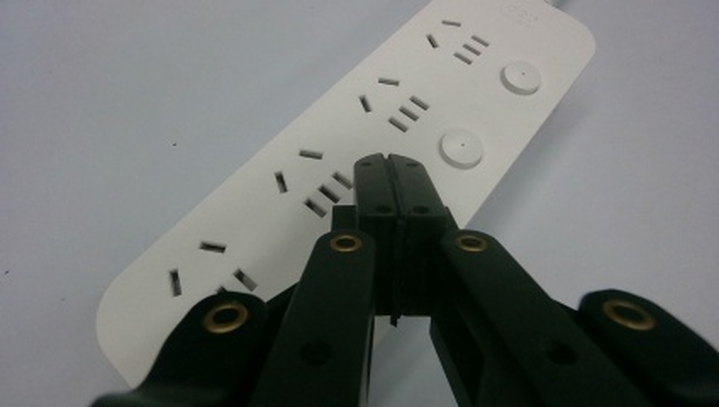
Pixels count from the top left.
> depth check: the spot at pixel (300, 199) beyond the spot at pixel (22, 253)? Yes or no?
no
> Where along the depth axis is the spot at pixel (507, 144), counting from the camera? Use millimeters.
128
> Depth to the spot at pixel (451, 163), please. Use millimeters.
122
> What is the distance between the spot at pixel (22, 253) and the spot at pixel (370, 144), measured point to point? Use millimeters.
135
